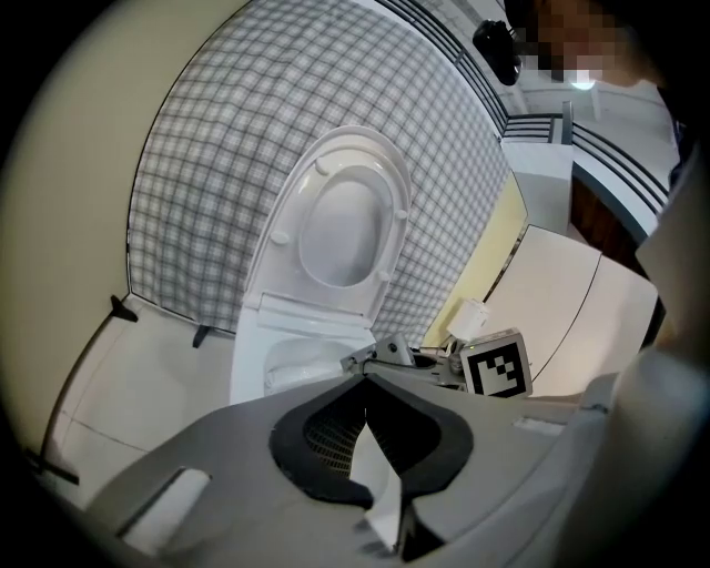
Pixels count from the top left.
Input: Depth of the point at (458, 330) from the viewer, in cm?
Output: Roughly 117.9 cm.
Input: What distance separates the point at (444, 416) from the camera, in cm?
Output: Roughly 5.1 cm.
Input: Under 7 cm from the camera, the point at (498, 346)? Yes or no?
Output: No.
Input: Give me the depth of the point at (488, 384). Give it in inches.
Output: Roughly 4.7 in.
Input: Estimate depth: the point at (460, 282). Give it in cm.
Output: Roughly 118.3 cm.
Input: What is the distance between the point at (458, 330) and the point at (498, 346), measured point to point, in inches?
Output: Roughly 50.3 in.
